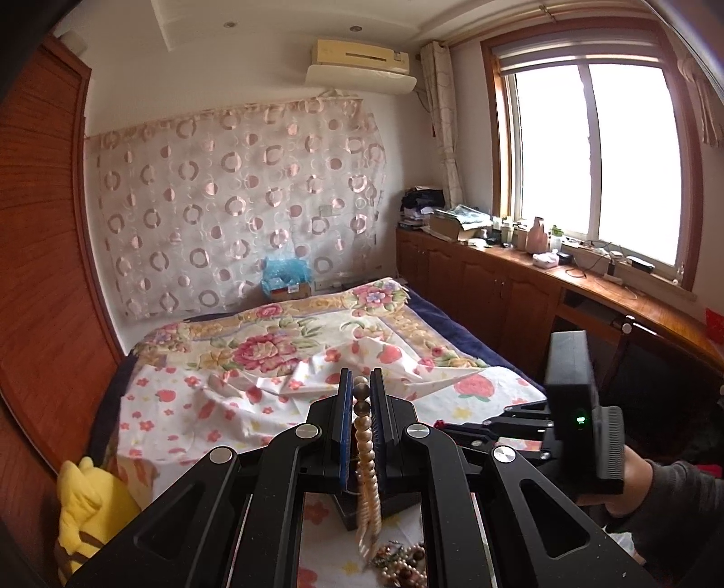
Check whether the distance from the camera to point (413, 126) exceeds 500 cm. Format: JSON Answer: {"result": false}
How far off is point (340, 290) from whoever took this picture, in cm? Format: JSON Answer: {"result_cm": 216.1}
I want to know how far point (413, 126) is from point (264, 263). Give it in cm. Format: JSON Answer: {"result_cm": 172.2}
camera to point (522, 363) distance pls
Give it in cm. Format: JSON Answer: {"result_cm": 140.6}
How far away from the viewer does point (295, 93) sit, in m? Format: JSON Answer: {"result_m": 1.578}
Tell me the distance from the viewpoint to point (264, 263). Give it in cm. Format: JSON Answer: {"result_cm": 201.5}
